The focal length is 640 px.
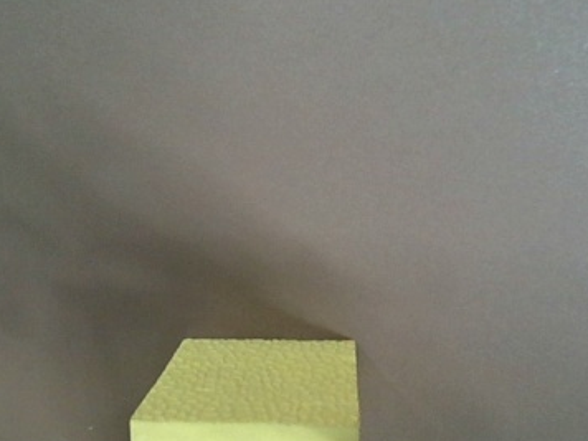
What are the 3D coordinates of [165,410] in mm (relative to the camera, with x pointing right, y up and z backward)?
(-34, -50, -168)

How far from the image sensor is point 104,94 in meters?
0.200

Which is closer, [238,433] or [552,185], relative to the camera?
[238,433]

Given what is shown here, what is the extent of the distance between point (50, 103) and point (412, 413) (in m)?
0.158

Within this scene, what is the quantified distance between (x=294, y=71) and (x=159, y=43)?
4.1cm

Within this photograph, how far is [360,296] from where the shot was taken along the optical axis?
0.692 feet

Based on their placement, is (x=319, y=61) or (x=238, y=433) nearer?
(x=238, y=433)

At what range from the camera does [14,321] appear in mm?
226

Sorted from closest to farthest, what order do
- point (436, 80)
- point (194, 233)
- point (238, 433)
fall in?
point (238, 433) → point (436, 80) → point (194, 233)

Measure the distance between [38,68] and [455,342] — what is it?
6.25 inches

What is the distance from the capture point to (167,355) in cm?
22.4

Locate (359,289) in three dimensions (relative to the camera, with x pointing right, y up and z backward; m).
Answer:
(0.022, -0.023, -0.210)

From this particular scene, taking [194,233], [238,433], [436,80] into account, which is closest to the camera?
[238,433]

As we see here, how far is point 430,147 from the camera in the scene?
7.68 inches

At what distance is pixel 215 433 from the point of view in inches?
6.34

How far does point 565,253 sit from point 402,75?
0.077 meters

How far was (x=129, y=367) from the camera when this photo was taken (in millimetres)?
227

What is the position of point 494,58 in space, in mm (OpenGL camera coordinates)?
(58, 47, -186)

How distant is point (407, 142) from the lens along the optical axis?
0.195m

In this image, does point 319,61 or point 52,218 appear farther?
point 52,218

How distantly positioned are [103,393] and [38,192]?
7.6 centimetres

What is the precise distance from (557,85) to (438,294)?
0.074m

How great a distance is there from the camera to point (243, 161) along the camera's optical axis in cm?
20.2
